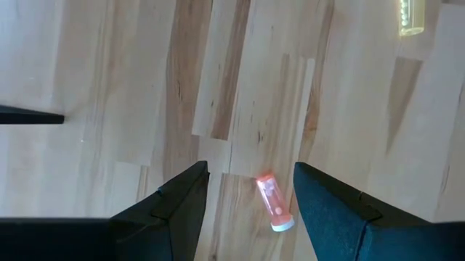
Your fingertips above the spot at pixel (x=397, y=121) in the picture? No.
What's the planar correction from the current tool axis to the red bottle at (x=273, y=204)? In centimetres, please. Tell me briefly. You'd move 3.8 cm to the right and 12.5 cm down.
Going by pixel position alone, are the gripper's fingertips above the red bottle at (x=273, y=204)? Yes.
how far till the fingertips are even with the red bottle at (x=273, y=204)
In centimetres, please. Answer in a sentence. Ignoring sideways offset, the red bottle at (x=273, y=204) is ahead of the fingertips along the gripper's pointing direction by 14.4 cm.
